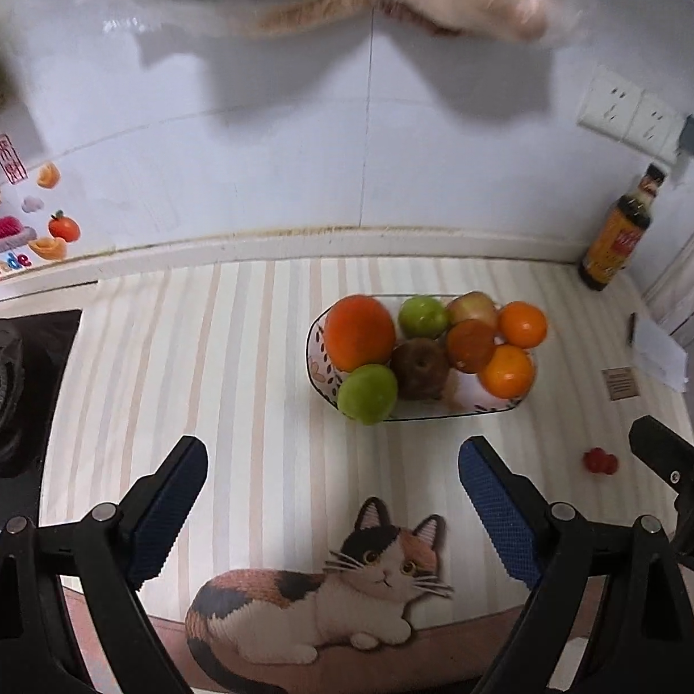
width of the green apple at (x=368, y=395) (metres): 0.052
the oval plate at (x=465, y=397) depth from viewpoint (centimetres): 37.0
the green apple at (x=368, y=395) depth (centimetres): 31.1
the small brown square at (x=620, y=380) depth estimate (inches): 15.1
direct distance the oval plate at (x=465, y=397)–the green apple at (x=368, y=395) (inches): 5.3
